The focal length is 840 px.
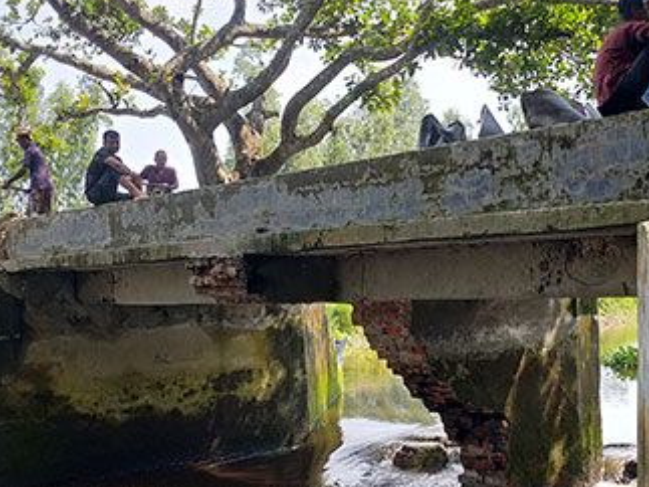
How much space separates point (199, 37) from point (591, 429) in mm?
10773

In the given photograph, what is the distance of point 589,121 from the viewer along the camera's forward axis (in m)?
4.67

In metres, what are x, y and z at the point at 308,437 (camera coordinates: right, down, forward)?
(-0.24, 2.89, 12.42)

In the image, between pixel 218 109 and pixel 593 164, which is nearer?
pixel 593 164

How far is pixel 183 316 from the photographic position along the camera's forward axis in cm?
1087

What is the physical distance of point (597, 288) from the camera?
17.9ft

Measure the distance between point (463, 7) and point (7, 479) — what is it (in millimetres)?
8803

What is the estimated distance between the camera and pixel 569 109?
216 inches

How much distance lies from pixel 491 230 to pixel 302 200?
5.99 feet

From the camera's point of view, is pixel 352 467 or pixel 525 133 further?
pixel 352 467

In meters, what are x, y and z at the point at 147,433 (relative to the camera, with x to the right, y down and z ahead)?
(-2.21, 2.37, 10.35)

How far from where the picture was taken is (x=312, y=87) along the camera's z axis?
13778mm

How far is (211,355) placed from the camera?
1113 cm

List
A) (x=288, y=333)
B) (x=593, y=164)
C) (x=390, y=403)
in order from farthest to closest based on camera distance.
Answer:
1. (x=390, y=403)
2. (x=288, y=333)
3. (x=593, y=164)

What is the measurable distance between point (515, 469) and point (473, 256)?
2.16 meters

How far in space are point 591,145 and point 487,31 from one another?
831cm

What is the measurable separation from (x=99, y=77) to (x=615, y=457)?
1072cm

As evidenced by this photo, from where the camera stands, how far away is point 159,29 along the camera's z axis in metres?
14.8

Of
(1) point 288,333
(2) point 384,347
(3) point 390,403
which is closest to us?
(2) point 384,347

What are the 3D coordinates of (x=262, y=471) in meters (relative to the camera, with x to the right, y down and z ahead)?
(-0.78, 2.86, 10.41)

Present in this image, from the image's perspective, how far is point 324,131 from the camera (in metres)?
14.5

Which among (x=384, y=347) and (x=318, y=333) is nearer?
(x=384, y=347)

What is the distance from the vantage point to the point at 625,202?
4.50 m
